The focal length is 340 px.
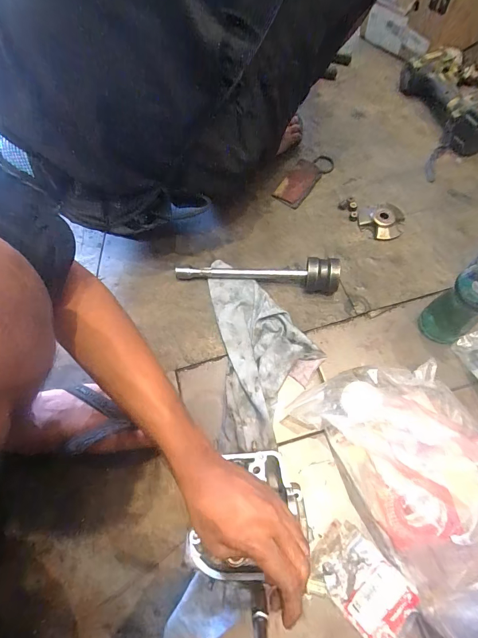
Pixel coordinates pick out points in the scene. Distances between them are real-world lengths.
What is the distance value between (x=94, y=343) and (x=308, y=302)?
33.2 cm

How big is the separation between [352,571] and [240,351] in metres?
0.293

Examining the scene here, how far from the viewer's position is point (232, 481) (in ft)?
0.991

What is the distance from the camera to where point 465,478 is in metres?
0.328

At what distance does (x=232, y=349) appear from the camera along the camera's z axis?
1.611ft

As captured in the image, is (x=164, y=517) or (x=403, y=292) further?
(x=403, y=292)

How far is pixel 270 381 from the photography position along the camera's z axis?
0.471 metres

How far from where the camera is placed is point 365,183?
63.0cm

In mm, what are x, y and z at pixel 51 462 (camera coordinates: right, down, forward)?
(-256, 195, 458)

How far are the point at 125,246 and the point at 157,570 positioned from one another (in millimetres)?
485

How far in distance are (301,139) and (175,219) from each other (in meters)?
0.321

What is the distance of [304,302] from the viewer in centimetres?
53.4

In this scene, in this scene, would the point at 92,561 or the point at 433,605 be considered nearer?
the point at 433,605

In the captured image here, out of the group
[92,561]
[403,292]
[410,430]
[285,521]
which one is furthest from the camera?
[403,292]

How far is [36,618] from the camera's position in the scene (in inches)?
15.19

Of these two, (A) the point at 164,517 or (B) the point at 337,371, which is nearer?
(A) the point at 164,517

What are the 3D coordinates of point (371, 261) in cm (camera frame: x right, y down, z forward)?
(21.5, -9.3, 54.5)

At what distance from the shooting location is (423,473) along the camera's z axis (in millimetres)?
340

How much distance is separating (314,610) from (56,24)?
2.447 feet

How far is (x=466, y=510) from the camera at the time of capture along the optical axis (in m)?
0.319

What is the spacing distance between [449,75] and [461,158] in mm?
179

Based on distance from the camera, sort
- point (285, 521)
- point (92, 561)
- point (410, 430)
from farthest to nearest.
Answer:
1. point (92, 561)
2. point (410, 430)
3. point (285, 521)

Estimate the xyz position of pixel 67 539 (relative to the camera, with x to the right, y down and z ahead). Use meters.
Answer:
(-0.217, 0.278, 0.424)
